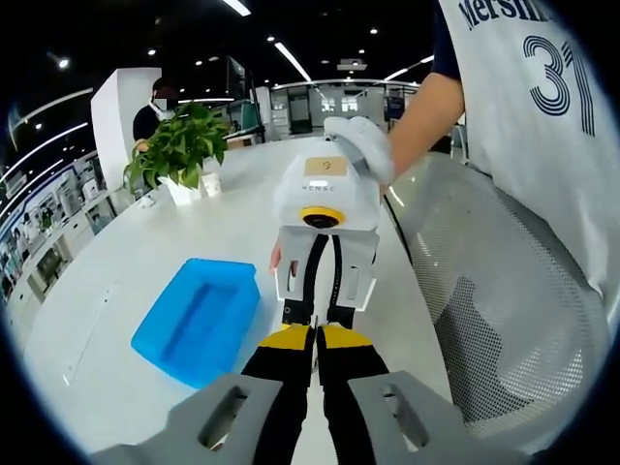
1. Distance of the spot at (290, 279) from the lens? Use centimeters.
17.0 centimeters
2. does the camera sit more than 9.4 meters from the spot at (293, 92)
nope
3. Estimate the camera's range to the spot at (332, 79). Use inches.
184.0 inches
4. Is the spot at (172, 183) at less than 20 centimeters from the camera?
nope
